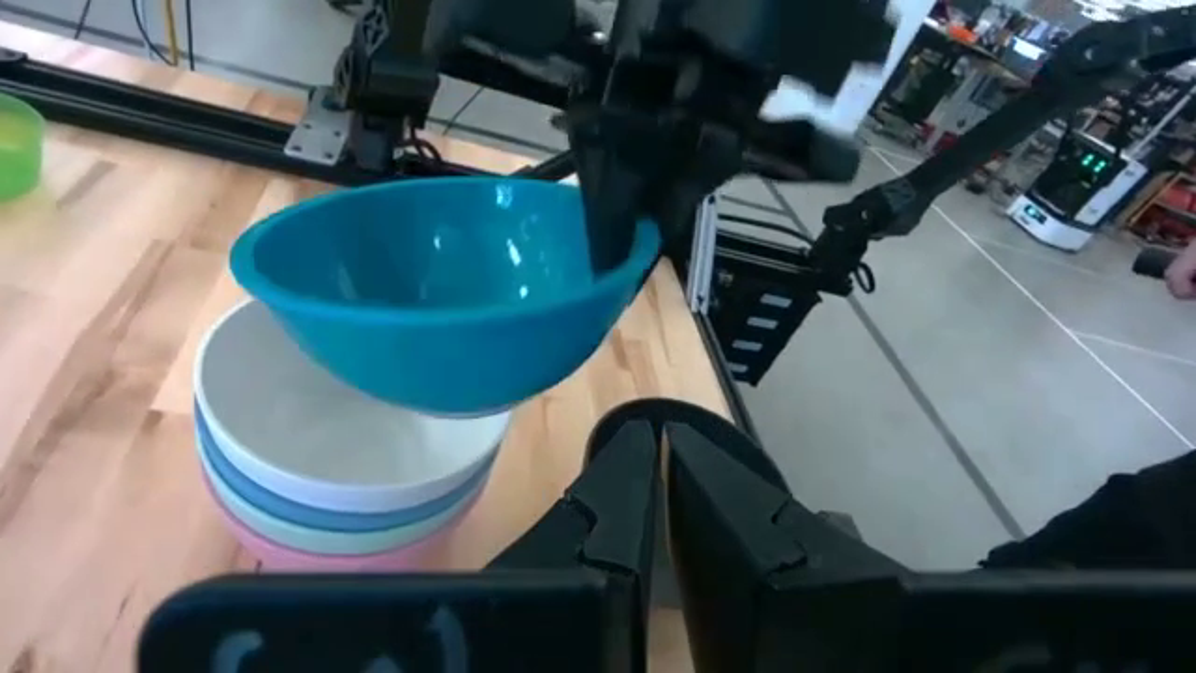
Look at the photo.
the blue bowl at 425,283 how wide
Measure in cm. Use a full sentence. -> The blue bowl at 425,283 is roughly 11.8 centimeters across.
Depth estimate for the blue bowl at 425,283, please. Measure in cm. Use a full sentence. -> The blue bowl at 425,283 sits 27.2 centimeters from the camera.
